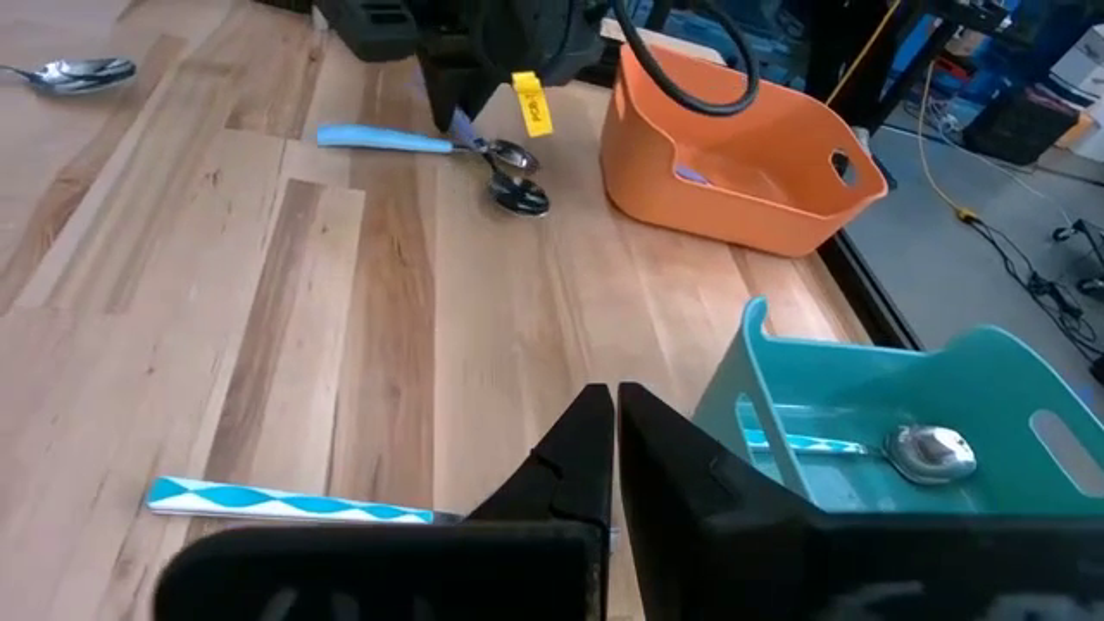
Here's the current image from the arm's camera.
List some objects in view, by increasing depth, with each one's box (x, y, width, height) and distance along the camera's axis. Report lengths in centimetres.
- blue patterned handle utensil: [147, 476, 314, 48], 20.0 cm
- teal plastic basket: [693, 298, 411, 218], 31.2 cm
- blue patterned handle utensil: [745, 430, 136, 25], 31.9 cm
- orange plastic basket: [600, 47, 287, 210], 50.4 cm

